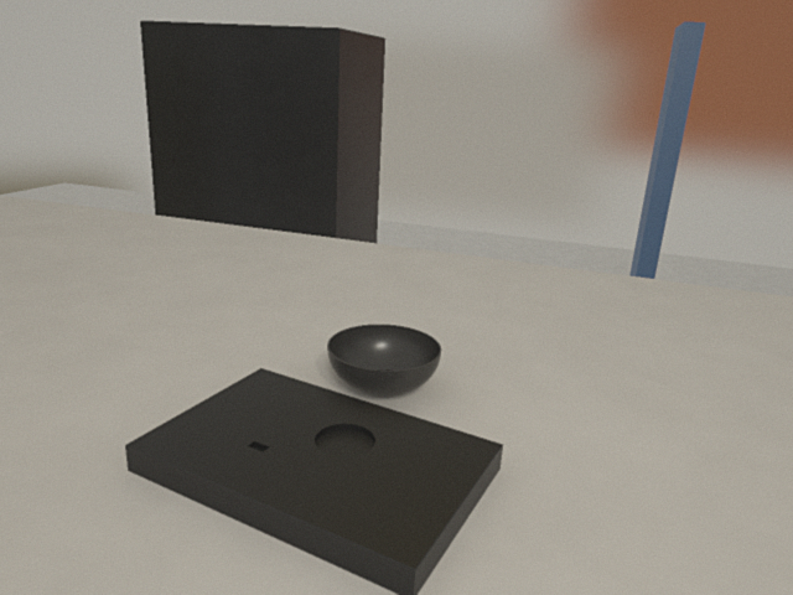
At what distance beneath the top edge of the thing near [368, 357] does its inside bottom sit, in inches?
About 1.2 inches.
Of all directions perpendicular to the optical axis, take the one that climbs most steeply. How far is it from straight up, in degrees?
About 20 degrees.
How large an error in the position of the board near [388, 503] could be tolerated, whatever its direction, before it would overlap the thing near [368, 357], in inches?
About 0.5 inches.
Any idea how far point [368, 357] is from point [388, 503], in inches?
About 7.3 inches.
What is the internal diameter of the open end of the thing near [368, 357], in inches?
About 3.1 inches.
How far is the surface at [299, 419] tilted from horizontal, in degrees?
About 0 degrees.
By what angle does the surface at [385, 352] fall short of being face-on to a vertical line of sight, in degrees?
About 49 degrees.
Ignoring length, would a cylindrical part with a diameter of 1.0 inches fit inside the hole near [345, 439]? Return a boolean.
True
